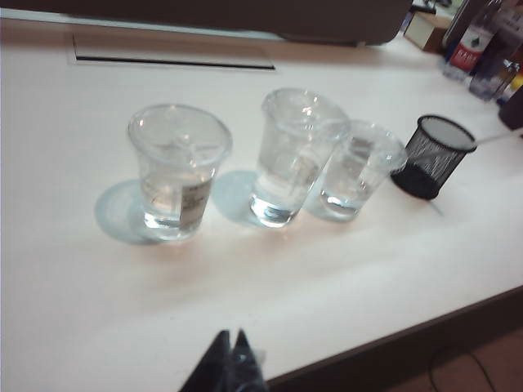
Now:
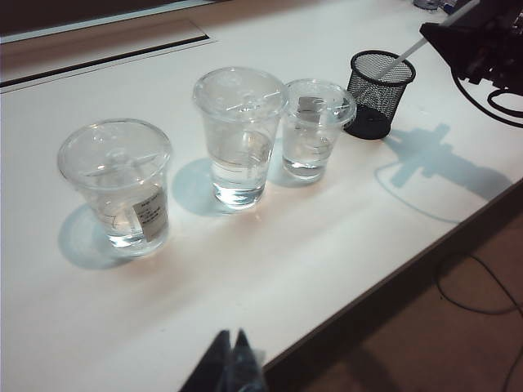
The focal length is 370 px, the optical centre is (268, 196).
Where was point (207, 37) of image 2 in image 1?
[273, 68]
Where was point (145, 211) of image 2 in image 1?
[190, 196]
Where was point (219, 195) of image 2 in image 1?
[253, 207]
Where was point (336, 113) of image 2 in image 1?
[387, 157]
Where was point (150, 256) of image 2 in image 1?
[177, 244]
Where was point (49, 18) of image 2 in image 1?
[138, 14]
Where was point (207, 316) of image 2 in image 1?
[217, 316]
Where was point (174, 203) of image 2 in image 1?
[211, 202]
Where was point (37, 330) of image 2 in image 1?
[52, 282]
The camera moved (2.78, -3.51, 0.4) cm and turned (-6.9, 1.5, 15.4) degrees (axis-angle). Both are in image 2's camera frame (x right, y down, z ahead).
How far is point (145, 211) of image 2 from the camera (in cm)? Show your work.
In image 1: (190, 196)
Lens distortion: small
With the camera's turn undone = (190, 196) rotated by (6.9, -1.5, -15.4) degrees = (176, 174)
Disparity in y = 174 - 211 = -37 px
Pixels from centre = 174 - 196 = -22 px
Depth = (focal length * move down - pixels from centre * move ahead) / disparity = (370 * (-3.51) - (-22) * 0.4) / (-37) = (-1298.7 - (-8.8)) / (-37) = -1289.9 / (-37) = 34.9 cm
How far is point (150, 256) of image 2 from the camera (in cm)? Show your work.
In image 1: (177, 244)
Lens distortion: small
With the camera's turn undone = (177, 244) rotated by (6.9, -1.5, -15.4) degrees = (178, 223)
Disparity in y = 223 - 256 = -33 px
Pixels from centre = 223 - 196 = 27 px
Depth = (focal length * move down - pixels from centre * move ahead) / disparity = (370 * (-3.51) - 27 * 0.4) / (-33) = (-1298.7 - 10.8) / (-33) = -1309.5 / (-33) = 39.7 cm
